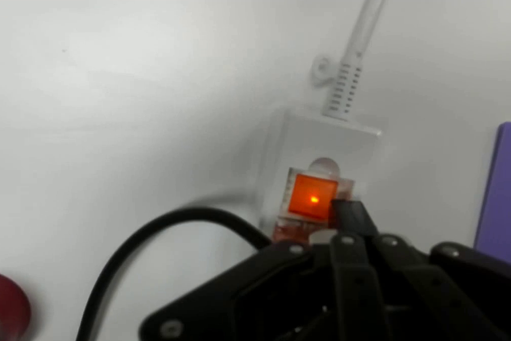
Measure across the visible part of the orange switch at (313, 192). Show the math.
Physical size ≈ 2.0 cm
Edges: (308, 216), (317, 178)
Size in the image = √((317 - 308)² + (216 - 178)²) = 39 px
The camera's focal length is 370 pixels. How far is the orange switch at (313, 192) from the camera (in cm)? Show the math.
Distance from the camera = focal length × physical size / size in the image = 370 × 2.0 / 39 = 19.0 cm
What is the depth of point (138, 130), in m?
0.194
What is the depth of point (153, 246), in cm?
20.9
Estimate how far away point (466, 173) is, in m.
0.229
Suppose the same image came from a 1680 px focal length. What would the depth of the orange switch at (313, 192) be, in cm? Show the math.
Distance from the camera = focal length × physical size / size in the image = 1680 × 2.0 / 39 = 86.2 cm
